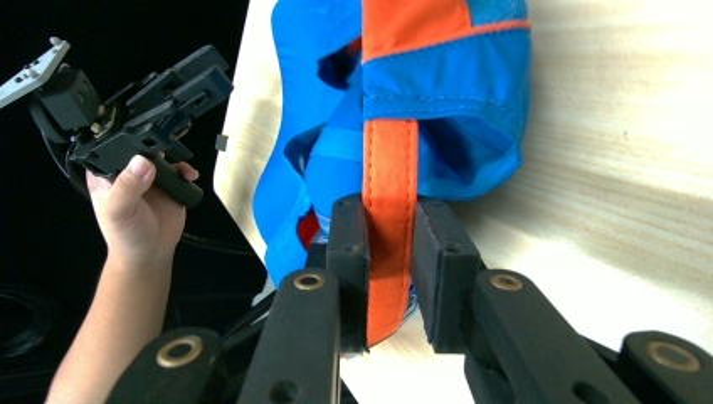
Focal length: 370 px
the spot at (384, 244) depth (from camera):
0.101 metres
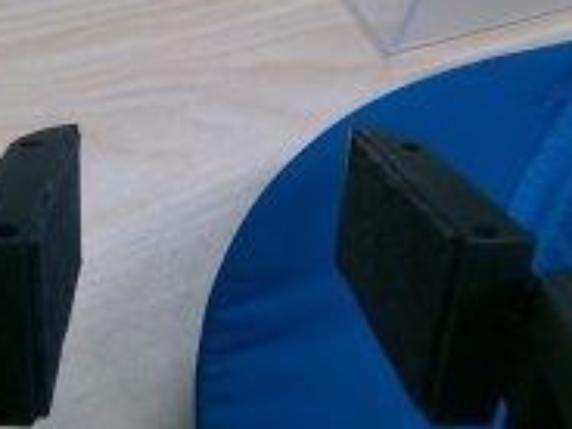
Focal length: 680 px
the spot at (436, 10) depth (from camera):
0.205 metres
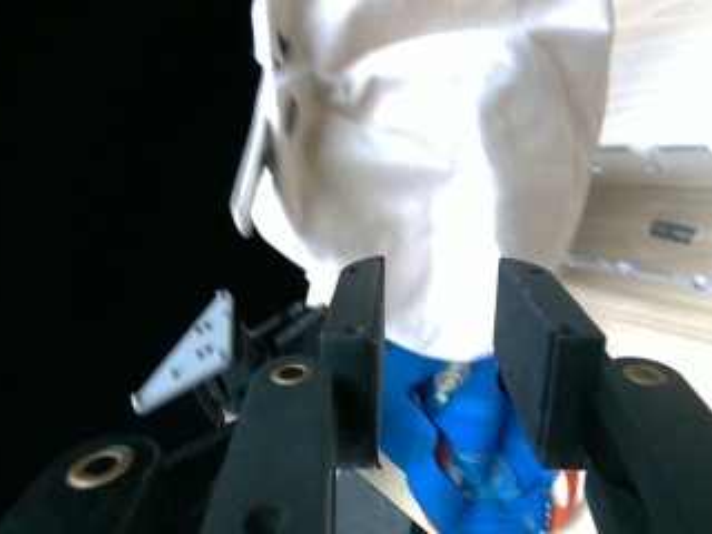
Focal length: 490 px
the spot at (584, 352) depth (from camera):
0.069 metres
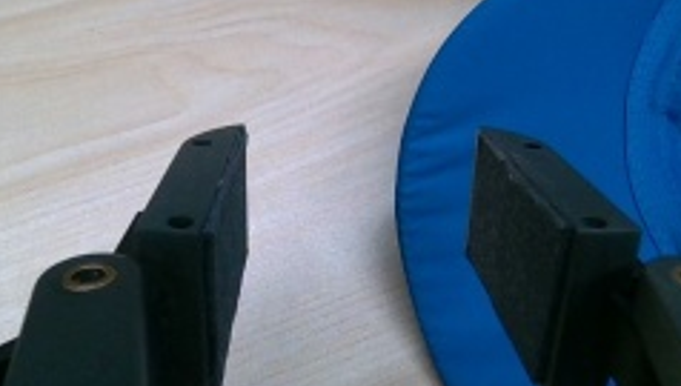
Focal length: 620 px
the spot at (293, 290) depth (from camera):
0.158 metres
